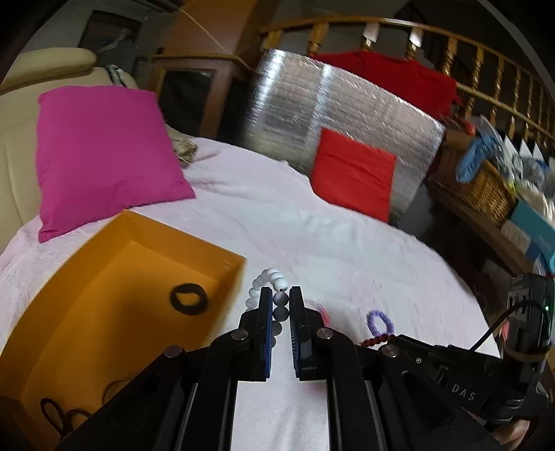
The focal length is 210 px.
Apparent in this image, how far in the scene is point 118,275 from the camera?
0.229 metres

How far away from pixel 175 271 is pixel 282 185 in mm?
449

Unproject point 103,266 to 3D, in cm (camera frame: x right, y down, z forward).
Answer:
(-24.5, 4.1, 22.4)

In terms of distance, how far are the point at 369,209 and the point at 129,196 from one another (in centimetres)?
84.9

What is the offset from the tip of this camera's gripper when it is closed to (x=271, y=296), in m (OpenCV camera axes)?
(-0.003, -0.004, -0.022)

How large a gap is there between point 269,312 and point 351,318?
0.260 meters

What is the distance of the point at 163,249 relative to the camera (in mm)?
272

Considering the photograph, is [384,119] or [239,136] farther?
[239,136]

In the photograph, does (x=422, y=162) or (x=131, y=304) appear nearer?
(x=131, y=304)

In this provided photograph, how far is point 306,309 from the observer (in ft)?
0.319

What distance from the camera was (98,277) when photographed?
214 mm

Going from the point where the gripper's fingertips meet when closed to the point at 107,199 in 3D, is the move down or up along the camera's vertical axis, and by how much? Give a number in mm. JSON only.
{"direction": "up", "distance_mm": 106}

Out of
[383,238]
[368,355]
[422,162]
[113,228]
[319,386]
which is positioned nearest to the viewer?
[368,355]

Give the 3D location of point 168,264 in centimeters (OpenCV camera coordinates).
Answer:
(-15.5, 3.8, 27.3)

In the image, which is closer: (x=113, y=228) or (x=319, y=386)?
(x=319, y=386)

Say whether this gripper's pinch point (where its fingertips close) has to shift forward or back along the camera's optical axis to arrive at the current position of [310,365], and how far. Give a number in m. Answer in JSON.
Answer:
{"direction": "back", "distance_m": 0.065}

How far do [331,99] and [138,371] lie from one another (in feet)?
3.681

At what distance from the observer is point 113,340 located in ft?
0.541

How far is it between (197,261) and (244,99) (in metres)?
0.958

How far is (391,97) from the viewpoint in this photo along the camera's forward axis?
2.483ft

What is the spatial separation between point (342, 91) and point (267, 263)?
91.9 cm

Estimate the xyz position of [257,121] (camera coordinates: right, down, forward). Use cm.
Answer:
(-9.9, -58.2, 94.8)

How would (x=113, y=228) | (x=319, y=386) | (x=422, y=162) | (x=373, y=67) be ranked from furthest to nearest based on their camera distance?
(x=422, y=162) > (x=373, y=67) > (x=113, y=228) > (x=319, y=386)

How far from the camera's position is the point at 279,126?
3.111ft

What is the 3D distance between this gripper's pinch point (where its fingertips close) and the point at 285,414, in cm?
15.3

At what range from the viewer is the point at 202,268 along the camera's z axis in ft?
0.885

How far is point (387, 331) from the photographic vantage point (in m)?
0.291
